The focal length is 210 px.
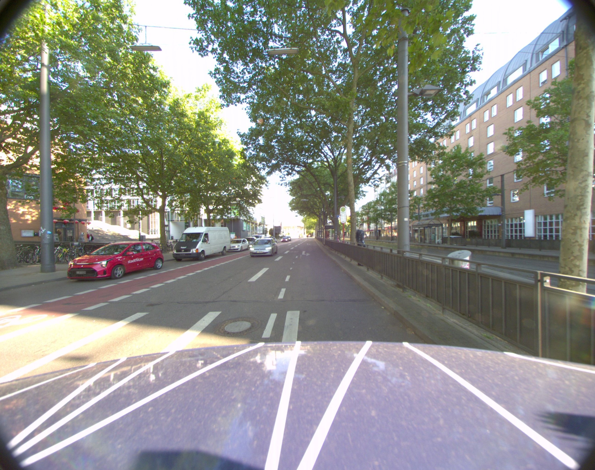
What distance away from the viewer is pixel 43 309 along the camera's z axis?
5.37m

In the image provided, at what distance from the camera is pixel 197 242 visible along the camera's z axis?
14775 mm

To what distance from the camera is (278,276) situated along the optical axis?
28.6 feet

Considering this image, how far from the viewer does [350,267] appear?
9.64 m

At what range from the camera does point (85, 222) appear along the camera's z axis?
3160 centimetres

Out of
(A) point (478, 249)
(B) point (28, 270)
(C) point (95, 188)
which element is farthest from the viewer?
(C) point (95, 188)

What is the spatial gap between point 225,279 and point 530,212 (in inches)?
1508

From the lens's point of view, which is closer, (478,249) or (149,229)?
(478,249)

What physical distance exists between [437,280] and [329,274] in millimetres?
5428

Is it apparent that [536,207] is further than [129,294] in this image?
Yes

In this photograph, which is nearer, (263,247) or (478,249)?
(263,247)

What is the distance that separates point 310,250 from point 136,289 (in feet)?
56.3

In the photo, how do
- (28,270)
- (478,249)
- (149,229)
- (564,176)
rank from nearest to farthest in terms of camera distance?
1. (28,270)
2. (564,176)
3. (478,249)
4. (149,229)

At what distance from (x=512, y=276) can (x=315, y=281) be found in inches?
302

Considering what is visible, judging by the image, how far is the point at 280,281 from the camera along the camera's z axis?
307 inches

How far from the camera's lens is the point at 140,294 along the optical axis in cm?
659

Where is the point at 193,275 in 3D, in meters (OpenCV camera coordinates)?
(-4.77, 1.73, 9.45)

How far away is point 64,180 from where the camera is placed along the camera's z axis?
12261 mm

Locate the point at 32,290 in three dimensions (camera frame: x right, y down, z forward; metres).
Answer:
(-9.51, 1.89, 7.47)

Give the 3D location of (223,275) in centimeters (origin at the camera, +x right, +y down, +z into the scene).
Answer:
(-336, 170, 928)

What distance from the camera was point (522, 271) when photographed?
9.21m

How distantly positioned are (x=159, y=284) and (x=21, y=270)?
9.17 meters

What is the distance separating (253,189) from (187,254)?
19979mm
